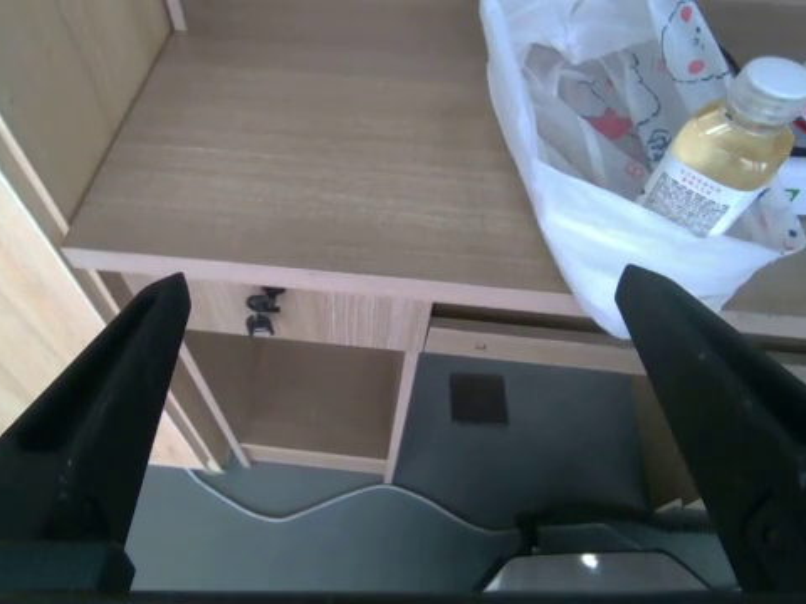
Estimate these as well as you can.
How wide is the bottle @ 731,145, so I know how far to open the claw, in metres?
That'd be about 0.058 m.
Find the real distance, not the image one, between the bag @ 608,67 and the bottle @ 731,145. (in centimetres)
approx 26.6 cm
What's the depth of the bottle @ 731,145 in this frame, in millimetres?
That's 324 mm.
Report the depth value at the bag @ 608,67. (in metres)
0.545 m from the camera.
